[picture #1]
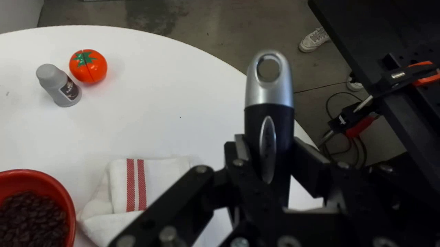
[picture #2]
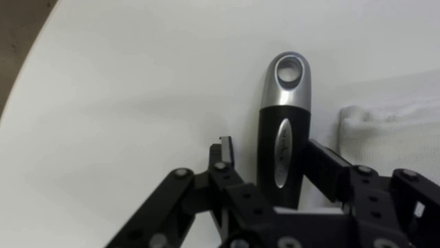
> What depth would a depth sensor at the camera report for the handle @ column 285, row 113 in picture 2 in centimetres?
14.8 centimetres
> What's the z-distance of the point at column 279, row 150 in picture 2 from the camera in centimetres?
14.9 centimetres
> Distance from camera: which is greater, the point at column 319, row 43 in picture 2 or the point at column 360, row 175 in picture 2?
the point at column 319, row 43 in picture 2
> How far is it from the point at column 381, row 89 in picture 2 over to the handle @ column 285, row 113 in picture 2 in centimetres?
6.9 centimetres
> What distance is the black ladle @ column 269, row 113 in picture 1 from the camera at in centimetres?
14.8 centimetres
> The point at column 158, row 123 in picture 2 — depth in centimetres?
18.1 centimetres
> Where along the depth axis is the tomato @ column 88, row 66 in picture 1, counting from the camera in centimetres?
41.5 centimetres
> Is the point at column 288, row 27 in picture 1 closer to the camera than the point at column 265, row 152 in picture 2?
no
